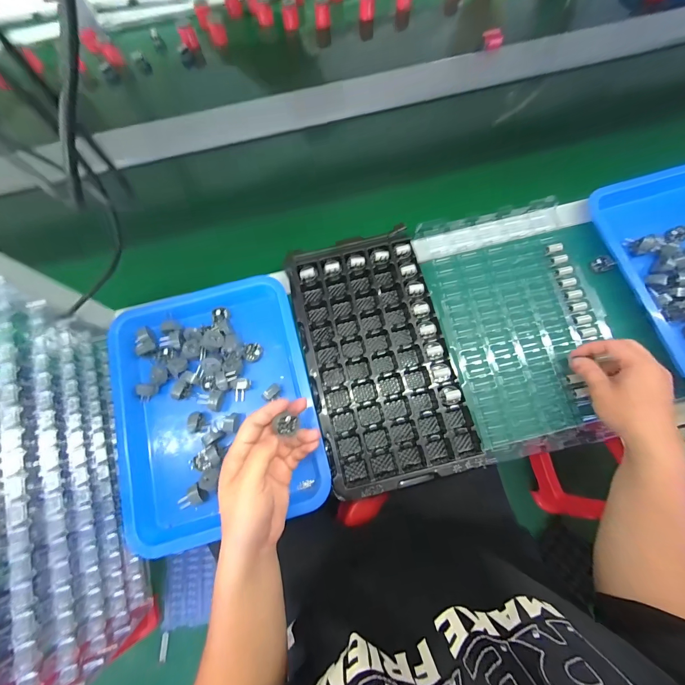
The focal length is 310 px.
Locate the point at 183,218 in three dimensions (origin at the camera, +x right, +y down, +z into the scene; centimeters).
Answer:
(-33.9, -26.5, 67.1)

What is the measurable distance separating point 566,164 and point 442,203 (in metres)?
0.617

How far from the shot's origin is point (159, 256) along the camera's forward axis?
0.630 m

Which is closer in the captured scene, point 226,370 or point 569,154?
point 226,370

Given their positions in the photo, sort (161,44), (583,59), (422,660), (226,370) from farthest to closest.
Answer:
(583,59) > (161,44) > (226,370) > (422,660)

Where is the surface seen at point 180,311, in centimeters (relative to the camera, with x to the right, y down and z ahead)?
(-24.1, -4.6, 46.8)

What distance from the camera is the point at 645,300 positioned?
1.485ft

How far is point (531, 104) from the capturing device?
1315 millimetres

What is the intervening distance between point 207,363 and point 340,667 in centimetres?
36.7

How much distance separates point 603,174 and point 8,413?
189.3 centimetres

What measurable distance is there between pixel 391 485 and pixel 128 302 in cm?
55.2

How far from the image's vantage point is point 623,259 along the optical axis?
0.473 m

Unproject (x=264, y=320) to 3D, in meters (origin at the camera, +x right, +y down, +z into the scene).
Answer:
(-0.121, -0.034, 0.488)

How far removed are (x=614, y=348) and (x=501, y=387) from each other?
137mm

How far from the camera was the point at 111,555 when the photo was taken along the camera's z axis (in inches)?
13.91

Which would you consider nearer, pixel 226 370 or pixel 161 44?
pixel 226 370

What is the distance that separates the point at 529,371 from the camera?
1.463 ft

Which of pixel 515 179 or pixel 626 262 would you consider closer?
pixel 626 262

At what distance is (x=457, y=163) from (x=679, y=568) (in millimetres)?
1800

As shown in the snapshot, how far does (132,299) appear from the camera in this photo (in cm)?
58.7

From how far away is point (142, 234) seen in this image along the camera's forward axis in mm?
602

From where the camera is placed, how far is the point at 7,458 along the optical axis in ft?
0.856

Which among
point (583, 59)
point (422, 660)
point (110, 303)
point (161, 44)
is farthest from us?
point (583, 59)
